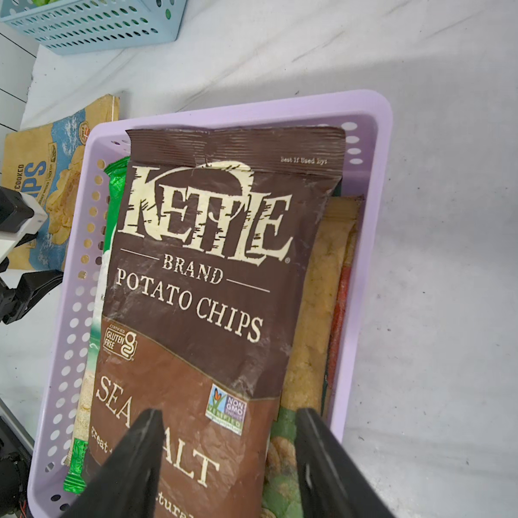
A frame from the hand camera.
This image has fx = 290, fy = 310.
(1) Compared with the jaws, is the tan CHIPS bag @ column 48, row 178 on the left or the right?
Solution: Left
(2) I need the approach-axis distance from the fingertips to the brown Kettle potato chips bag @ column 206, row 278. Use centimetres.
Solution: 10 centimetres
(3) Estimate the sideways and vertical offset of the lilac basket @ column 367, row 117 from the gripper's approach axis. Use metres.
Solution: Right 0.08 metres / up 0.08 metres
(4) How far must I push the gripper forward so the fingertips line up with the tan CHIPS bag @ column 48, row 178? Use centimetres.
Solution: 36 centimetres
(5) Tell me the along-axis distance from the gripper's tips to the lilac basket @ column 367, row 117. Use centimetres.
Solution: 11 centimetres
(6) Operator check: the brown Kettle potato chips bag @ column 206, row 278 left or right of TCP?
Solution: Left
